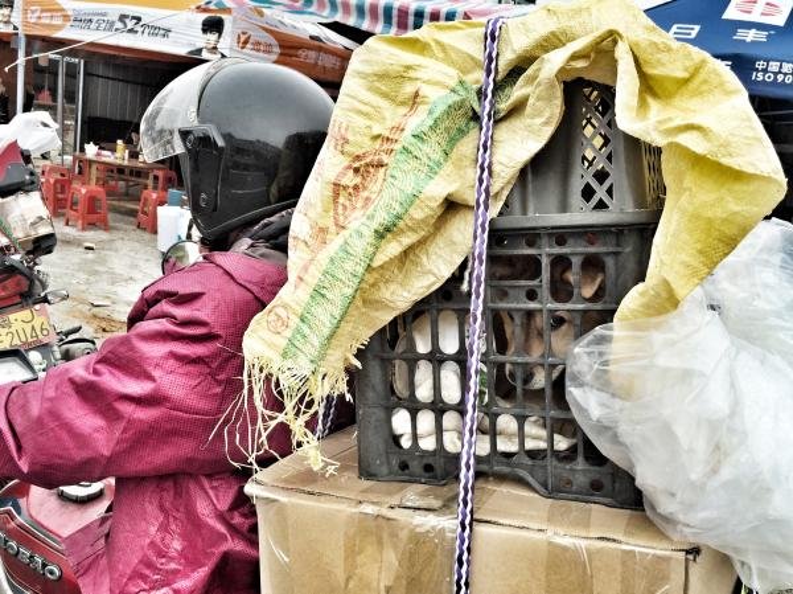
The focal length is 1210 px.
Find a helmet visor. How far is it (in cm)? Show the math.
Pixel: (173, 113)
Opposite edges: (146, 159), (217, 60)
Apparent span = √((217 − 146)² + (159 − 60)²) = 122 px
True span ≈ 20.3 cm
Depth = focal length × true span ÷ apparent span = 1210 × 20.3 ÷ 122 = 201.3 cm
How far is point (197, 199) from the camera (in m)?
1.97
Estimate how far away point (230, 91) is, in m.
1.94
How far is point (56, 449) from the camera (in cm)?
167.2
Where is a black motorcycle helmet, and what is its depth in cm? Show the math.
Pixel: (238, 139)
Opposite edges: (150, 160), (332, 105)
Apparent span = √((332 − 150)² + (160 − 105)²) = 190 px
True span ≈ 30.5 cm
Depth = focal length × true span ÷ apparent span = 1210 × 30.5 ÷ 190 = 194.2 cm
